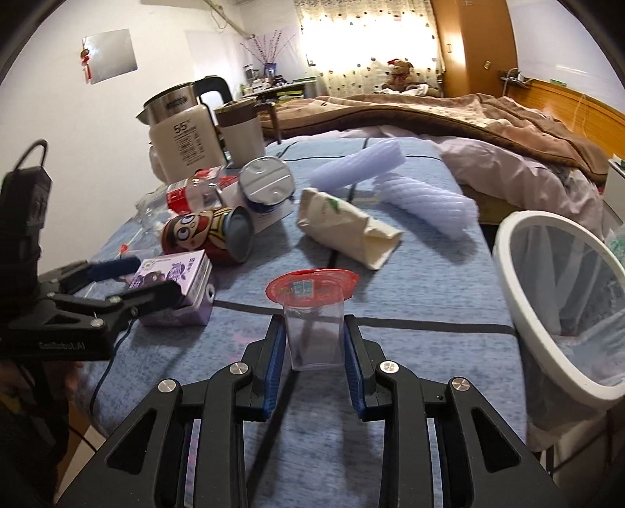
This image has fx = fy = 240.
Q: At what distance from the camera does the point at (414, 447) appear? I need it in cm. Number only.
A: 4.3
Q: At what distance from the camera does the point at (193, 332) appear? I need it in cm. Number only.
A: 16.2
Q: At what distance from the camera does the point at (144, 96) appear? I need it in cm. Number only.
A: 99.8
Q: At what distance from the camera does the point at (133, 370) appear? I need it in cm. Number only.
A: 13.8
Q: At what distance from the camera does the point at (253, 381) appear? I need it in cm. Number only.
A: 7.5
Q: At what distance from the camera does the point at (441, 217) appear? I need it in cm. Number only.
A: 17.7
